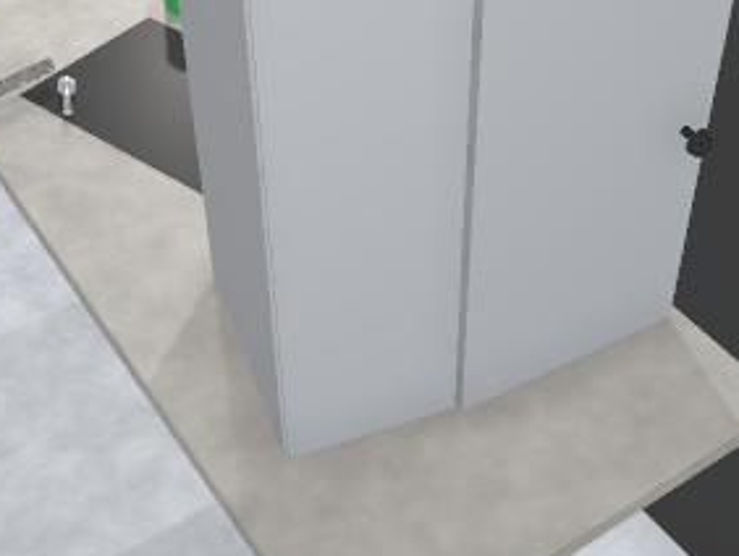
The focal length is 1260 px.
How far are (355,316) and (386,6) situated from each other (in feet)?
1.031

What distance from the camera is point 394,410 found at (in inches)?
48.43

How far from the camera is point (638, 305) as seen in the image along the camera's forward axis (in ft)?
4.247

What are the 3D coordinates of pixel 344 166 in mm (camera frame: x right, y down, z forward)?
(-20, -88, 996)

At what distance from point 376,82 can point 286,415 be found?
36.4cm

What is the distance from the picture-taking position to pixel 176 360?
1.312 metres

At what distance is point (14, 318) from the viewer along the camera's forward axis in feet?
7.753

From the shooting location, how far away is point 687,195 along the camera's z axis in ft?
3.984

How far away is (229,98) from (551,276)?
1.182 feet

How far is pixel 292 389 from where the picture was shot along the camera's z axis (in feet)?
3.790

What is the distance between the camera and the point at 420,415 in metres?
1.251

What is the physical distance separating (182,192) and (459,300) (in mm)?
469

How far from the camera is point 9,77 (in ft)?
5.269

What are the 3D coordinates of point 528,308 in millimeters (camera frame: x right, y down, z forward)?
(150, 29, 1199)

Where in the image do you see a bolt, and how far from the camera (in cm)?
(1, 87), 159.6 cm
